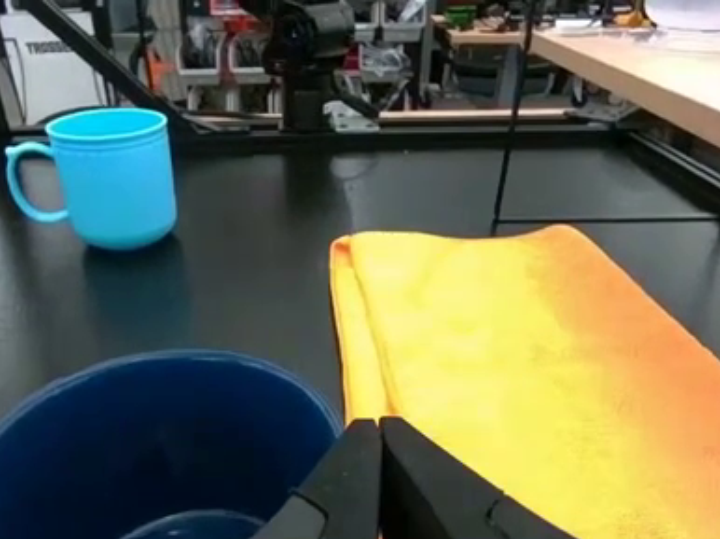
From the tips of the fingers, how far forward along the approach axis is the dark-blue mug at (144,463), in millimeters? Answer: Roughly 102 mm.
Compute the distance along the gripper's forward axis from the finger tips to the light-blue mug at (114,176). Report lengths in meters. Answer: About 0.353 m, forward only.
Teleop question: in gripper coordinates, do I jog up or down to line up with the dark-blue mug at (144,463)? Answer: Move down.
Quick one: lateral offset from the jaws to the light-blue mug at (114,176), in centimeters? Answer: I'd say 16.0 cm left.
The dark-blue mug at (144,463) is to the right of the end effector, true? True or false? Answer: False
